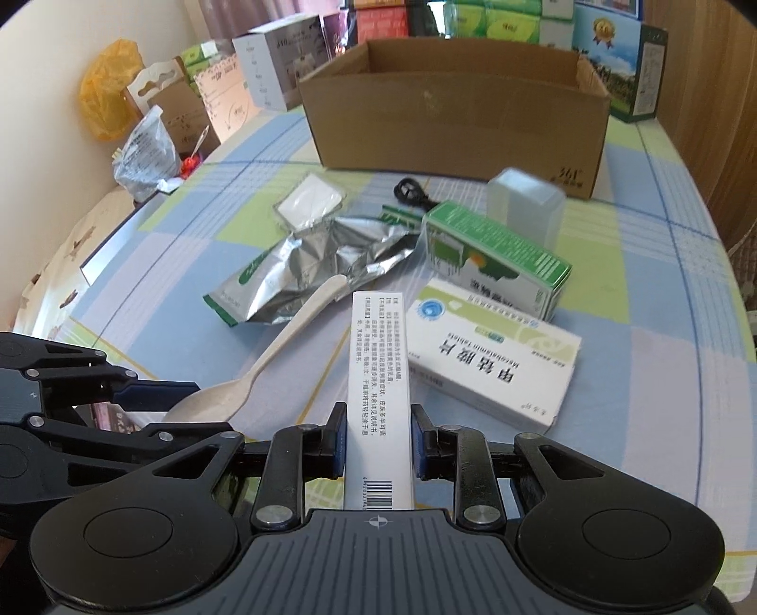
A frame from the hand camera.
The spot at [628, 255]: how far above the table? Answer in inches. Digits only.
0.0
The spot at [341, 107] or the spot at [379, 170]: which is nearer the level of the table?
spot at [379, 170]
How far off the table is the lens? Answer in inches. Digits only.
8.9
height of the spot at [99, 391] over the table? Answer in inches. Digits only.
4.3
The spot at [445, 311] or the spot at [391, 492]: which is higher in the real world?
spot at [391, 492]
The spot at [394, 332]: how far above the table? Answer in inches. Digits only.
4.0
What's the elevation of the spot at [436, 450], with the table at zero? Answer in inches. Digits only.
4.9
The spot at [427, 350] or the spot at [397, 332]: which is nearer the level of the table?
spot at [427, 350]
